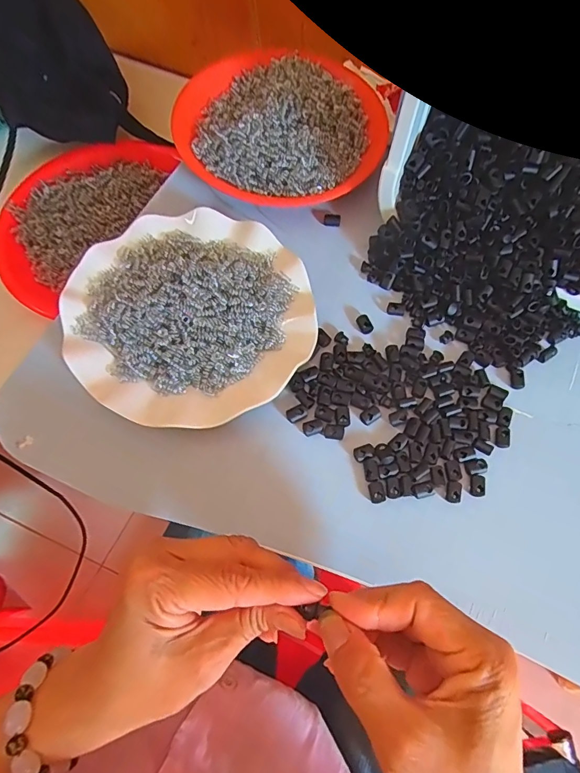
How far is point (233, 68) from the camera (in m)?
0.375
